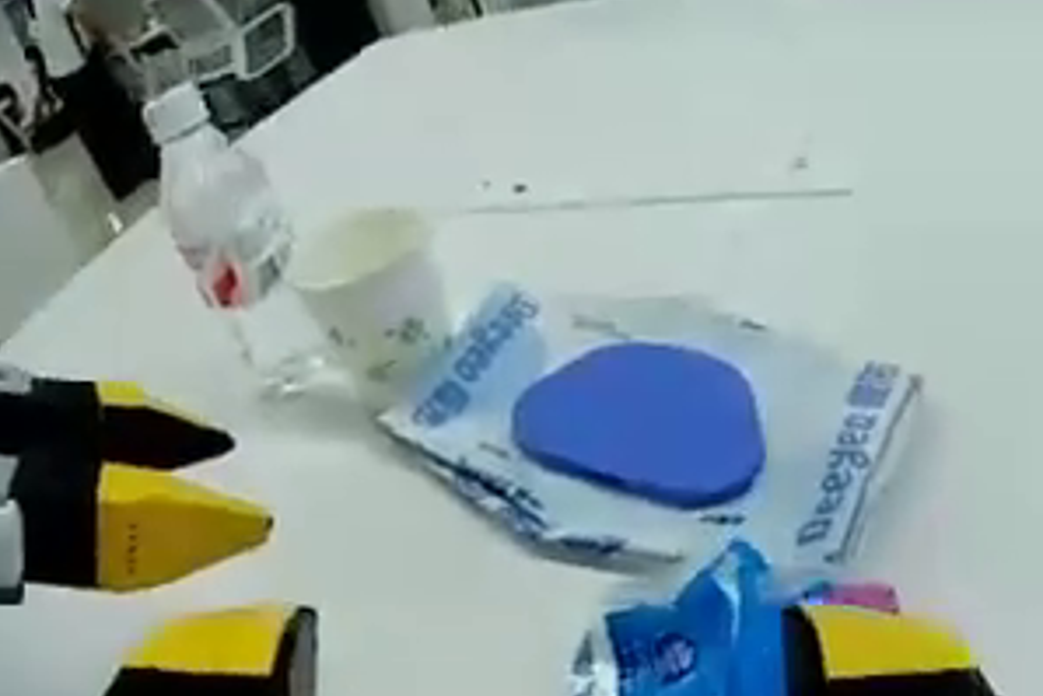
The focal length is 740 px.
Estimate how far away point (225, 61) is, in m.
3.19
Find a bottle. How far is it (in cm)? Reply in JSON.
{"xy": [229, 225], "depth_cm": 36.0}
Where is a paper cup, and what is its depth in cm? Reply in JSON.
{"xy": [369, 278], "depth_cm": 32.7}
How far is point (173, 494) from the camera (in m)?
0.17
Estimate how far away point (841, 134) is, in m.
0.49
